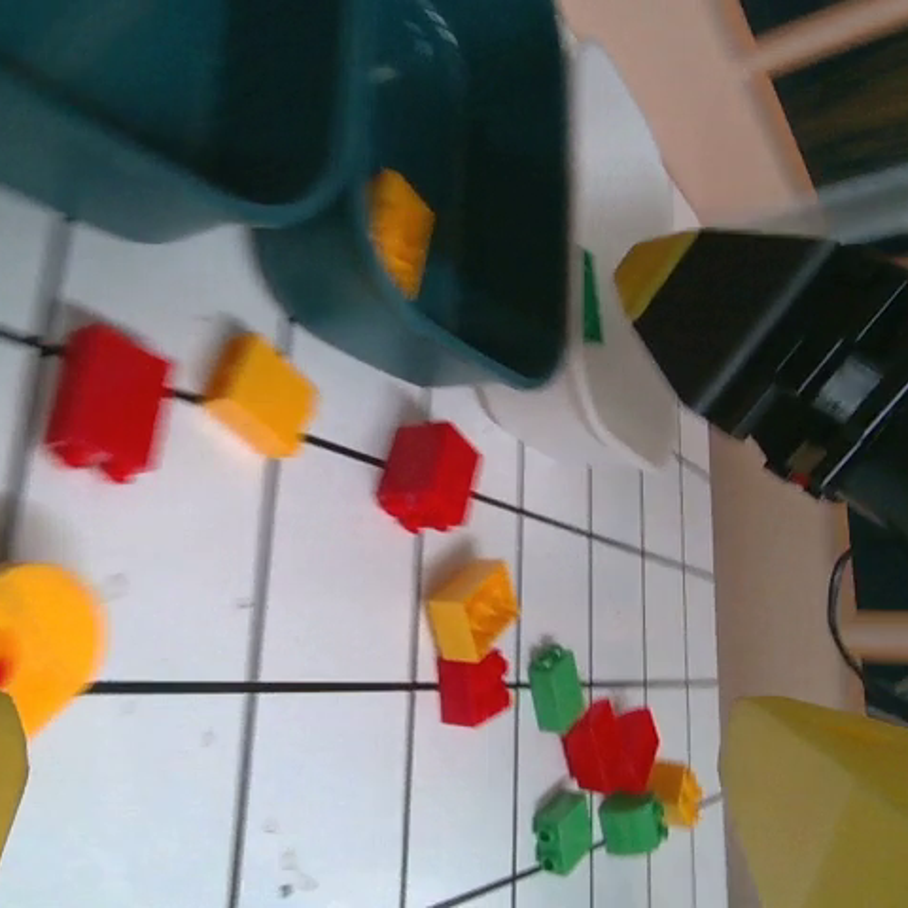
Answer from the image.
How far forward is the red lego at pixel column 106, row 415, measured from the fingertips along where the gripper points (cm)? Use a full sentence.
For the fingertips to be even with the red lego at pixel column 106, row 415, the arm must advance 13.8 centimeters.
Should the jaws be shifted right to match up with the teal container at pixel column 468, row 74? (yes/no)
yes
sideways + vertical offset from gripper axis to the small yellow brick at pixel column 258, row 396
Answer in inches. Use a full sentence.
To line the gripper up with the small yellow brick at pixel column 258, row 396 in its own frame, it should move 1.6 inches to the left and 1.2 inches down.
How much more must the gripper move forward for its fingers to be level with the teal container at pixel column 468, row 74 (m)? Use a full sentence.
The teal container at pixel column 468, row 74 lies ahead of the gripper tips, along the gripper axis, by 0.412 meters.
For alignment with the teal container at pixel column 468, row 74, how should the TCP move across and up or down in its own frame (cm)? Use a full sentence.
In the end effector's frame, pointing the fingers straight at the teal container at pixel column 468, row 74 calls for a shift of 5.7 centimeters to the right and 8.0 centimeters up.
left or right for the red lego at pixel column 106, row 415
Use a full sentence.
Relative to my fingers, the red lego at pixel column 106, row 415 is on my left.
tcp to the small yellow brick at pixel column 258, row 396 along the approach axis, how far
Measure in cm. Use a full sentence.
Counting only the direction the gripper points, the small yellow brick at pixel column 258, row 396 is ahead of the jaw tips by 18.7 centimeters.
